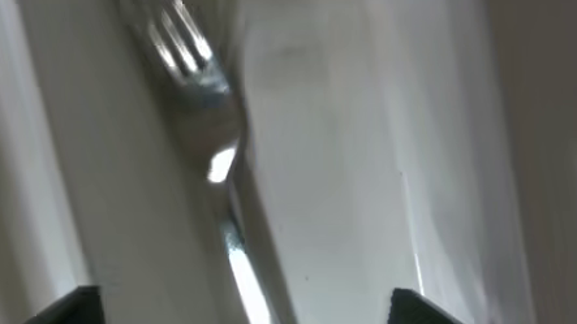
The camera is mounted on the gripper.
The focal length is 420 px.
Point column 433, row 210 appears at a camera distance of 13 cm.
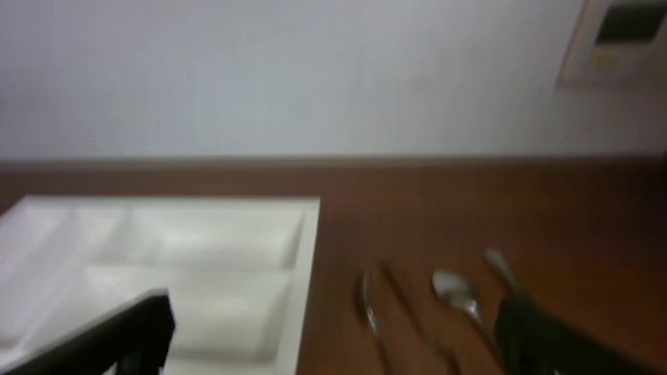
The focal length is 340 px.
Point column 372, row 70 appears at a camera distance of 55 cm.
